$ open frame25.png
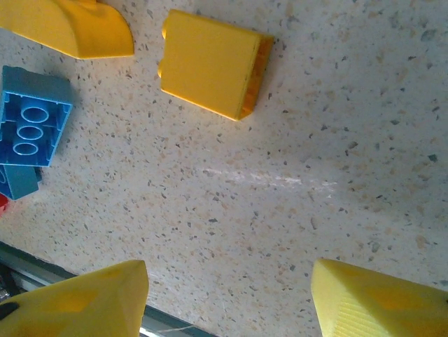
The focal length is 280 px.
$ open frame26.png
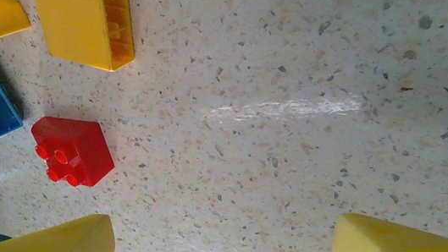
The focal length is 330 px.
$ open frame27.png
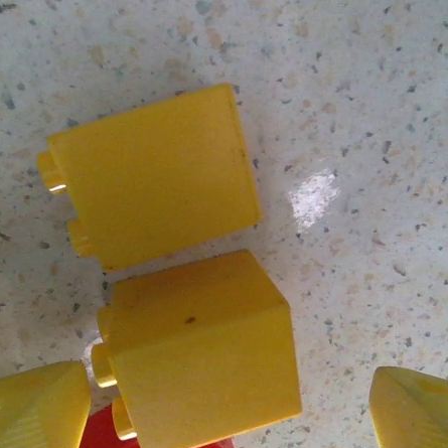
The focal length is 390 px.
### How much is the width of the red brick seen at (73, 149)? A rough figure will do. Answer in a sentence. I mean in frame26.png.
In reality, the red brick seen at (73, 149) is 35mm wide.

